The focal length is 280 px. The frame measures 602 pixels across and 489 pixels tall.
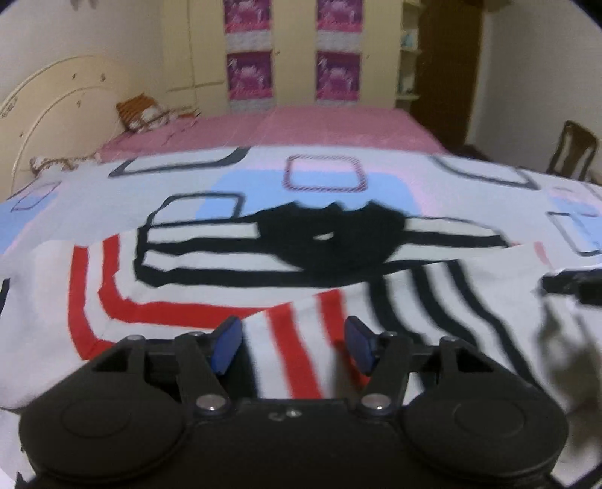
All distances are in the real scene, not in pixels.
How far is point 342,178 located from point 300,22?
2285 millimetres

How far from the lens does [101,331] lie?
0.172 m

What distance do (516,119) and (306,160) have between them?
302.2 centimetres

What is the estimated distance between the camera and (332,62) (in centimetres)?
196.8

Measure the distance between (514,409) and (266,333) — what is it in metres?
0.151

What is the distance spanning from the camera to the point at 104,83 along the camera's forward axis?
44.93 inches

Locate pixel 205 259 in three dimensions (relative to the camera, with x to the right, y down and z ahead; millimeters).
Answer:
(-80, 2, 238)

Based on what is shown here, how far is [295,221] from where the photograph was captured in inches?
11.11

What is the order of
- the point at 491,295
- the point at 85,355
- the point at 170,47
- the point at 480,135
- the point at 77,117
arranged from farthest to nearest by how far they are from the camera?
the point at 480,135
the point at 170,47
the point at 77,117
the point at 491,295
the point at 85,355

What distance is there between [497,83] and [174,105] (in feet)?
11.282

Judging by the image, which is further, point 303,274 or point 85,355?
point 303,274

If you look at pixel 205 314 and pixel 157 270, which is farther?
pixel 157 270

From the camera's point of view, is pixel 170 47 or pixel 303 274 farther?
pixel 170 47

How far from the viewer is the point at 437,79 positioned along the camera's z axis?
2357mm

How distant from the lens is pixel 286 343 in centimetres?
17.3

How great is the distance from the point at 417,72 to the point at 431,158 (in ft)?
9.177

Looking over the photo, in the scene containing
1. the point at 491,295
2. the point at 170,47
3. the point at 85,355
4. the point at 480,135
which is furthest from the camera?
the point at 480,135

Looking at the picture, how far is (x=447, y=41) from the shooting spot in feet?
6.676

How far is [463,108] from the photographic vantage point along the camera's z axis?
2.575 m

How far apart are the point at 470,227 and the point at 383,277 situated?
15.1 cm

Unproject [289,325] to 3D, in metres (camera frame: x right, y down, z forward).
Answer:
(-0.005, 0.045, 0.181)

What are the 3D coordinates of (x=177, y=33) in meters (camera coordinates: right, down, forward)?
(-1.037, -1.930, 1.670)

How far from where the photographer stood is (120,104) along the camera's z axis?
1.347 metres
